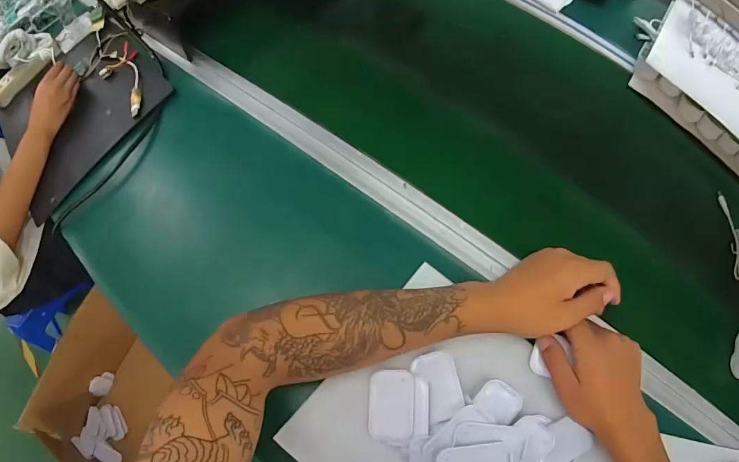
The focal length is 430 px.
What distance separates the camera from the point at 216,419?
0.266 metres

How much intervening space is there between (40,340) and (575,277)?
118.1 centimetres

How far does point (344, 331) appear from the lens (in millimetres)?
367

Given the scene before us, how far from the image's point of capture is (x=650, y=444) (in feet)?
1.014

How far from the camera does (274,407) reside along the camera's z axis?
401 millimetres

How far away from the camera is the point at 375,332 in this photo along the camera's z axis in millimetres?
371

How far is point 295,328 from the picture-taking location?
1.191 feet

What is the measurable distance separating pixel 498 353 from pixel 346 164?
27.0 centimetres

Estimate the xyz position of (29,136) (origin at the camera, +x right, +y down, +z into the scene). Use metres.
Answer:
(-0.527, -0.146, 0.490)

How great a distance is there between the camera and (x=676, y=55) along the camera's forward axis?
1.770 ft

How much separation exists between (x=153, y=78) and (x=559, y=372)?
670 millimetres

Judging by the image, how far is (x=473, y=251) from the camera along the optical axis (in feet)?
1.505

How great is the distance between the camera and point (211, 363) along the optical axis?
31.9cm

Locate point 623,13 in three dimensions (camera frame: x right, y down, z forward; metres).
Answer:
(0.495, -0.435, 0.651)

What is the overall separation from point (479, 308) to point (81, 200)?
1.746 feet

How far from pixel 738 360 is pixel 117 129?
92.4 cm

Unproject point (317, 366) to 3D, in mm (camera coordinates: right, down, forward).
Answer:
(-47, 121, 367)
